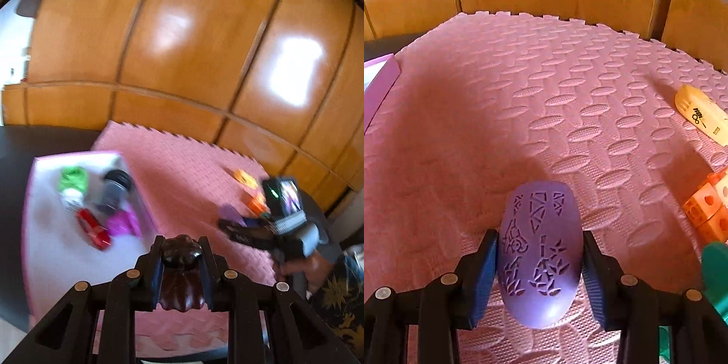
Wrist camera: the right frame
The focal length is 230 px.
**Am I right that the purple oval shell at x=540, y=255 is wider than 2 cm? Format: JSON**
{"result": true}

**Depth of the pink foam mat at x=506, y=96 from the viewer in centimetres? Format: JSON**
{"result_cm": 19.4}

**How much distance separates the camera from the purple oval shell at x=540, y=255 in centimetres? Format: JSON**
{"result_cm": 9.5}

